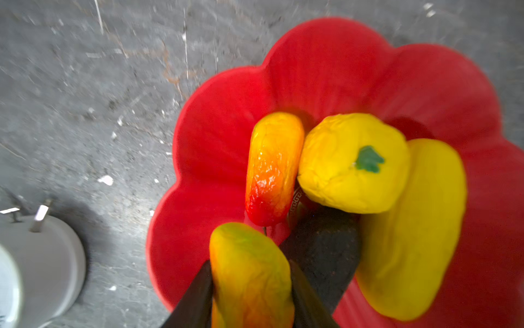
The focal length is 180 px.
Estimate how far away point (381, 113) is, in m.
0.144
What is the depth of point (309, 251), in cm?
12.0
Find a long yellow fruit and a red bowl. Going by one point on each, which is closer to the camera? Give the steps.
Long yellow fruit: at (410, 236), depth ~ 11.3 cm
Red bowl: at (332, 69), depth ~ 13.3 cm
Compare the depths: 11.3 < 13.3
Answer: long yellow fruit
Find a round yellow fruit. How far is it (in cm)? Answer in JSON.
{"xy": [353, 165], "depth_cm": 10.3}
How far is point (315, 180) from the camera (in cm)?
11.1
